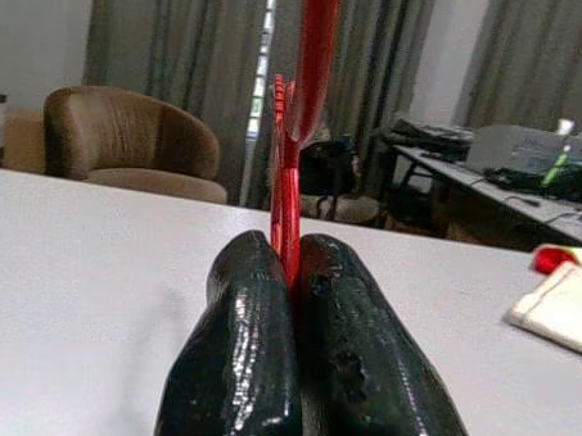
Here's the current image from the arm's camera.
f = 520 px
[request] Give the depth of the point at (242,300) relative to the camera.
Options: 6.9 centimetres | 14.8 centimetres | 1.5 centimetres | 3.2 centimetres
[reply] 6.9 centimetres
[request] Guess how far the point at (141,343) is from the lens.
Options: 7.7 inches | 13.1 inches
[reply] 13.1 inches
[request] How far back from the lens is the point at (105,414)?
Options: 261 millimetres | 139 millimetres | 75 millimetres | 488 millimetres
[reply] 261 millimetres
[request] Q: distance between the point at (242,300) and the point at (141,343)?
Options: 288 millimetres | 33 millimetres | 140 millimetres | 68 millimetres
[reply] 288 millimetres
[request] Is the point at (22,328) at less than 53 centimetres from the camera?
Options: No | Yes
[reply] Yes
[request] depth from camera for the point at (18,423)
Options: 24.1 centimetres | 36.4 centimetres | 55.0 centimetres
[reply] 24.1 centimetres
